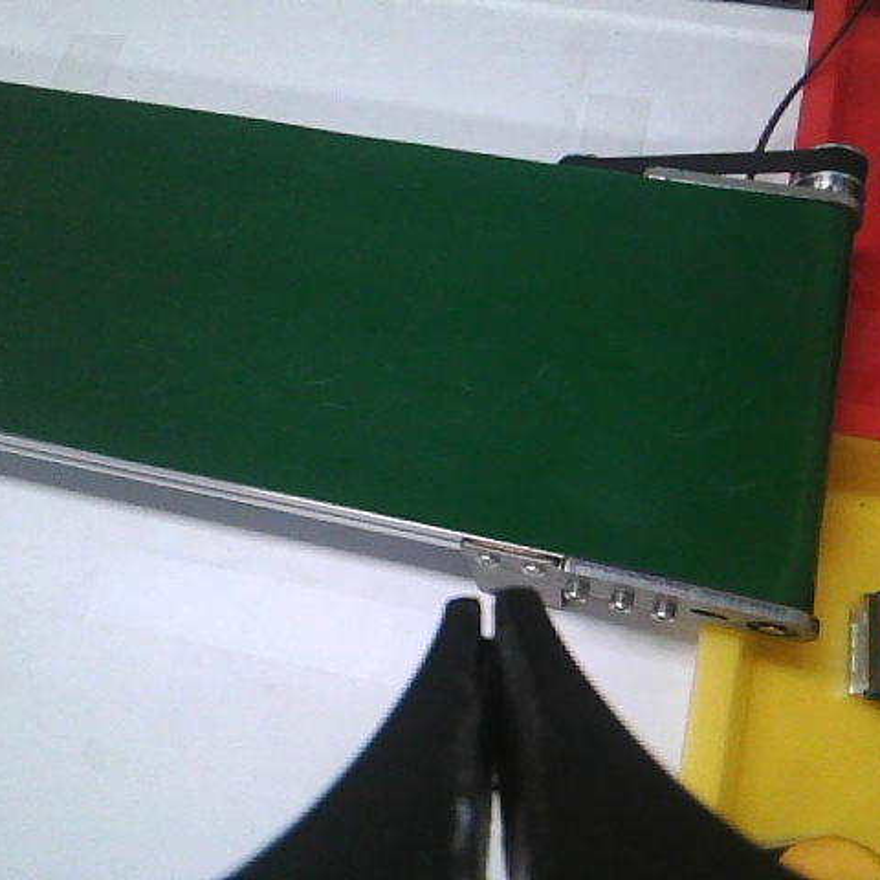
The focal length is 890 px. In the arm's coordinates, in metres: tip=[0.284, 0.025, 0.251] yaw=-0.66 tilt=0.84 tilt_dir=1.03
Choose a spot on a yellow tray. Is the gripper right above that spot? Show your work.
Yellow tray: at (794, 759)
Where the gripper would land: (578, 781)
Gap right in the picture ≈ 0.073 m
Gap up in the picture ≈ 0.011 m
Picture right, in the arm's axes = (cos(yaw), sin(yaw)) = (cos(-0.66), sin(-0.66)) = (0.790, -0.613)
Picture up, in the arm's axes = (-sin(yaw), cos(yaw)) = (0.613, 0.790)
Move = gap right × picture right + gap up × picture up = 0.073 × (0.790, -0.613) + 0.011 × (0.613, 0.790) = (0.064, -0.036) m
Goal = tip + move = (0.284, 0.025) + (0.064, -0.036) = (0.348, -0.011) m
Distance to move = √(0.064² + (-0.036)²) = 0.073 m
Lined up (within 0.02 m)? 0.073 ≥ 0.02, so no
